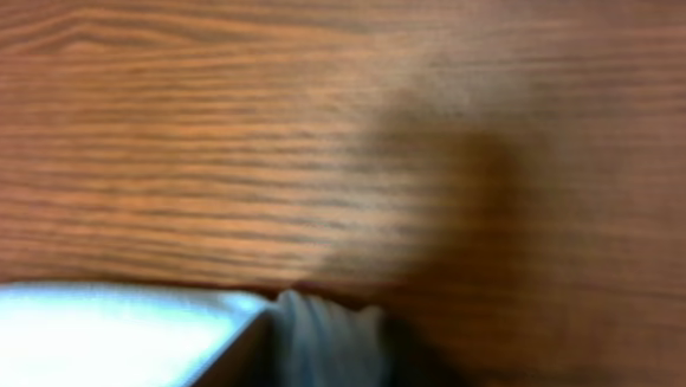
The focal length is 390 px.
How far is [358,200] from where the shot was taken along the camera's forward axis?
102 mm

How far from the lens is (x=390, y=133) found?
99mm

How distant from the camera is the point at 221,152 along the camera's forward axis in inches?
4.27

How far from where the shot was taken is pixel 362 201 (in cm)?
10.1

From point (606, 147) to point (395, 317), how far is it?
6.5cm

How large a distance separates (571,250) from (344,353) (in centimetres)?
6.0

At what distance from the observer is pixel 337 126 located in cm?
10.1

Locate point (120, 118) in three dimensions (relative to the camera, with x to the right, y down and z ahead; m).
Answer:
(-0.069, -0.023, 0.114)

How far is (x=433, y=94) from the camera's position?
9.6 centimetres

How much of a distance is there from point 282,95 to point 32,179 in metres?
0.092

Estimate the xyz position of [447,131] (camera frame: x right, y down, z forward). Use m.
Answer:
(0.026, -0.015, 0.096)

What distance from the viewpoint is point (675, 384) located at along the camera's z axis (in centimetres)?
9.0

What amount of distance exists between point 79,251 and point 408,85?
11.4 centimetres

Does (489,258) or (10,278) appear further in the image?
(10,278)

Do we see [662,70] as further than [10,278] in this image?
No

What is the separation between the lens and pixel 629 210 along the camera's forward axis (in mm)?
89

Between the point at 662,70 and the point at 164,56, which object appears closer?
the point at 662,70

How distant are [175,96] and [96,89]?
0.093 feet

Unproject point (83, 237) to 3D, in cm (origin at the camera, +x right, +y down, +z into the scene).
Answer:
(-8.4, 1.4, 12.0)

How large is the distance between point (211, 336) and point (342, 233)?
47 mm

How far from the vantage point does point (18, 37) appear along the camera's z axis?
0.120m
